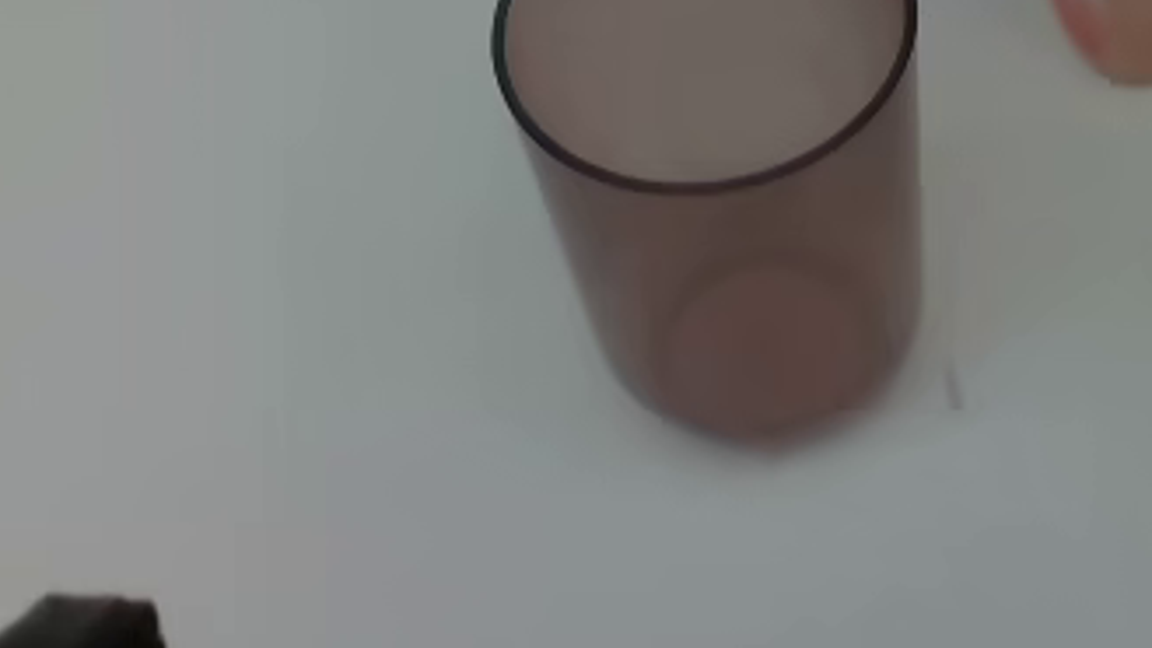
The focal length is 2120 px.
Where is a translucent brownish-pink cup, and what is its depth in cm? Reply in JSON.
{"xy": [709, 26], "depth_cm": 38.1}
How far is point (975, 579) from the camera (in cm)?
38.4
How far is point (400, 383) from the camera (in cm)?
41.7
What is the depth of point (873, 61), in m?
0.364
